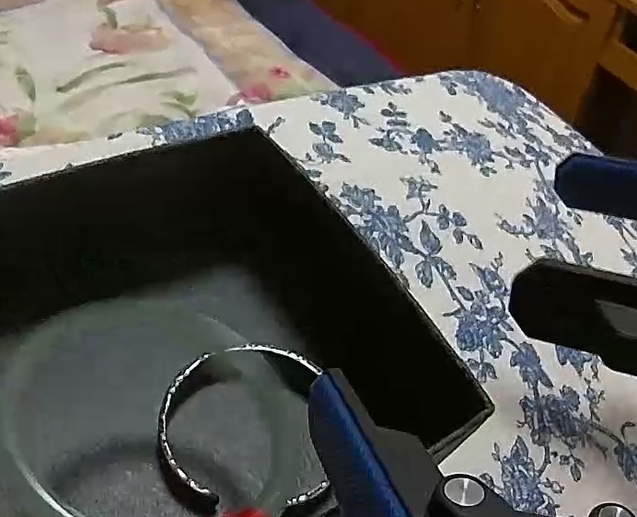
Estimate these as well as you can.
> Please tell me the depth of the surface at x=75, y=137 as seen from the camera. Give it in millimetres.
~701 mm
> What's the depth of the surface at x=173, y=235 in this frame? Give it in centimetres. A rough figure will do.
~20 cm
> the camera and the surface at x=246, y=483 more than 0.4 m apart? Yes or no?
no
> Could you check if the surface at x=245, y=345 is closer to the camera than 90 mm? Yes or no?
no
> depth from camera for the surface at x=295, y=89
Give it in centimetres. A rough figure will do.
~86 cm
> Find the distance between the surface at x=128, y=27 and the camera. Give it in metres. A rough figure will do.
~0.95 m
